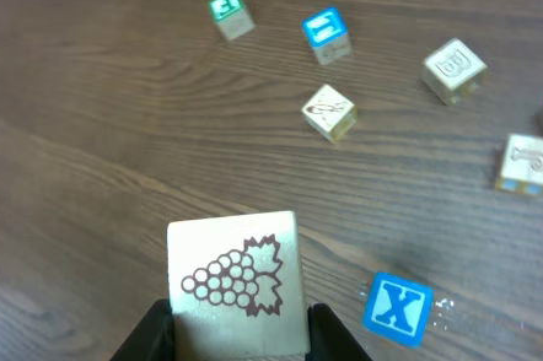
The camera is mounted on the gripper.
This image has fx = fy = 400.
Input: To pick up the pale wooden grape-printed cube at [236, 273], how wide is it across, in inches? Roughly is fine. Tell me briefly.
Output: About 1 inch across.
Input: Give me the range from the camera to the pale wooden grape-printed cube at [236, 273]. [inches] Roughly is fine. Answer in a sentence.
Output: The depth is 3 inches.
